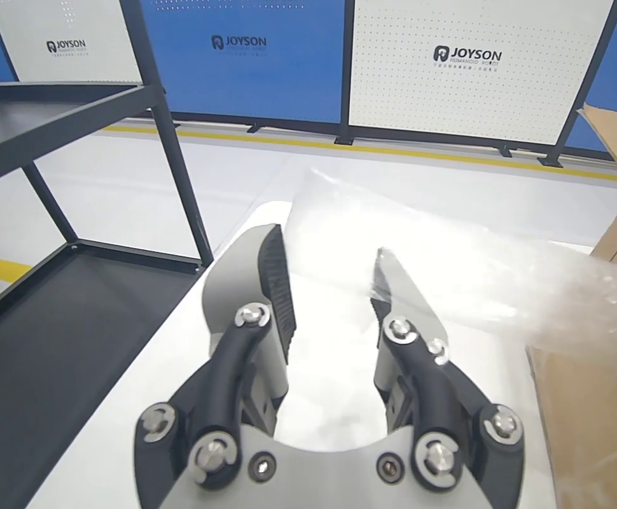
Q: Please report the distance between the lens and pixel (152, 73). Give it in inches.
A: 16.3
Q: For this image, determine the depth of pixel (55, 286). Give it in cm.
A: 62.2
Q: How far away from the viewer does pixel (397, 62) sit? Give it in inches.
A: 73.9
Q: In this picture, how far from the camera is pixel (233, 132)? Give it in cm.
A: 241.0
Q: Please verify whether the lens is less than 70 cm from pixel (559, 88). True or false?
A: false
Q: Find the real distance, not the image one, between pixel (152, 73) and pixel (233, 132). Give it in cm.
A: 215.4
